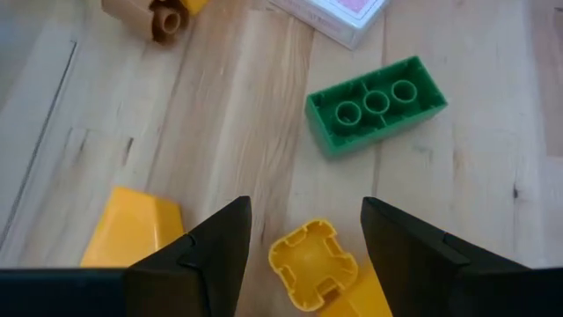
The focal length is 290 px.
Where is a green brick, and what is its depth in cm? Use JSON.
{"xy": [358, 111], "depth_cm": 14.2}
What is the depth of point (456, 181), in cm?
15.4
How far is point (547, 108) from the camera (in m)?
0.167
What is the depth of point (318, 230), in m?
0.142
